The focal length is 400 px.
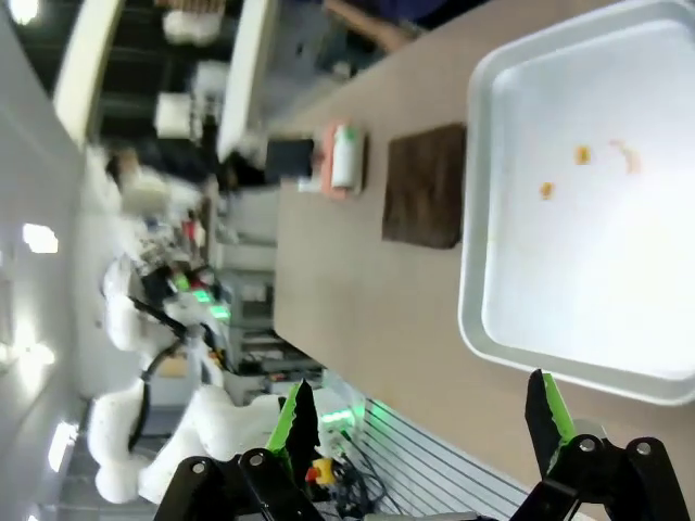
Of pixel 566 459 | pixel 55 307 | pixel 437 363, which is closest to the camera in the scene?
pixel 566 459

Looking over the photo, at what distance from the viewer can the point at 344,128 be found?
25.74 inches

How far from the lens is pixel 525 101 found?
1.259 feet

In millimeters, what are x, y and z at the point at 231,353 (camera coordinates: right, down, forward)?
(-664, 486, 2297)

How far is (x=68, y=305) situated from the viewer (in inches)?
183.13

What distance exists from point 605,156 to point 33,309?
4.45 m

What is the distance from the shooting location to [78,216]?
4.83 meters

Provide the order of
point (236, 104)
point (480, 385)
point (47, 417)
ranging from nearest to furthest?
point (480, 385), point (236, 104), point (47, 417)

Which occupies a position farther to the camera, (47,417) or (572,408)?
(47,417)

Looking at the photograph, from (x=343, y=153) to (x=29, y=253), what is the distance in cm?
388.3

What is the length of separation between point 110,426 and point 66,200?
4.94 m

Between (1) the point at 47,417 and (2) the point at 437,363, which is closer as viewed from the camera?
(2) the point at 437,363

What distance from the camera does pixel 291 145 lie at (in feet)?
2.24

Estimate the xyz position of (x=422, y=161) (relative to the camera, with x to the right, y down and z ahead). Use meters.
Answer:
(0.114, -0.157, 0.535)

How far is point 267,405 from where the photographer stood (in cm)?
89.3

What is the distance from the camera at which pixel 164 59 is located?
5.10 metres

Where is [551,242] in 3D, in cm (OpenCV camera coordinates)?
(20.9, -3.0, 35.9)

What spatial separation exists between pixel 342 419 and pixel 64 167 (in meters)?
5.01

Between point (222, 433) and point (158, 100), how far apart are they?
19.558 ft

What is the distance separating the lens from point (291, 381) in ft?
8.12

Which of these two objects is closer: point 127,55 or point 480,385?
point 480,385

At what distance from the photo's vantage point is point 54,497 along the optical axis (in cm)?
284.1

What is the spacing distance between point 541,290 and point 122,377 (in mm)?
6228
